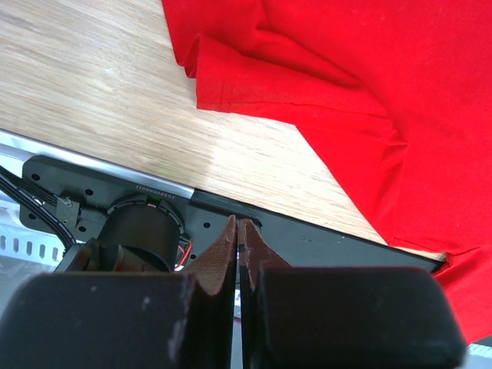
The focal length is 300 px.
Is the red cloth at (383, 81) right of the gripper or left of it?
Right, I think.
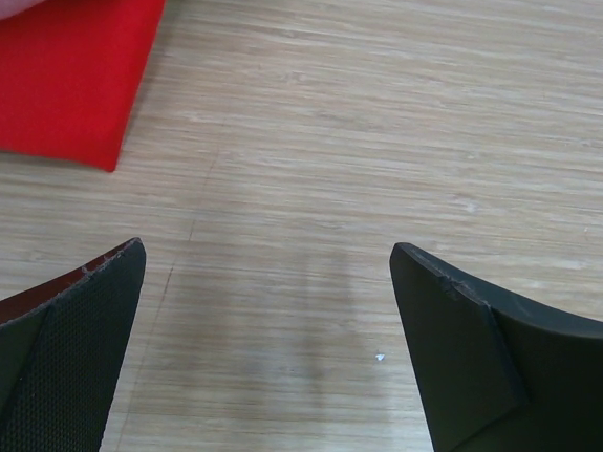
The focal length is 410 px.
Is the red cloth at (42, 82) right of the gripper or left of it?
Left, I think.
